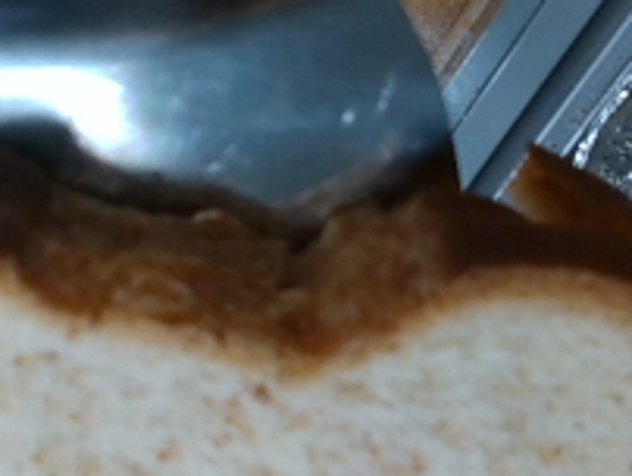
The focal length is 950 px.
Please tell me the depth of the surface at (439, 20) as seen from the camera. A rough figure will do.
Somewhere near 34 cm.
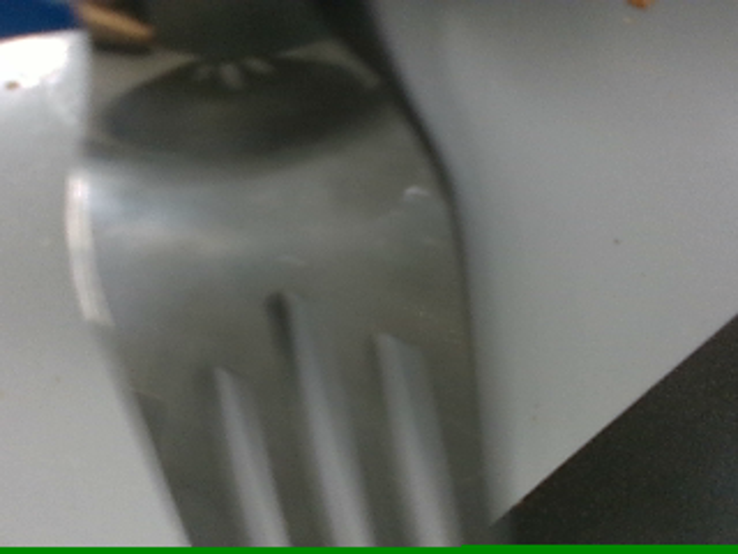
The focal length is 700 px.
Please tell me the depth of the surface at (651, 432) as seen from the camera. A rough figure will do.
Somewhere near 29 cm.
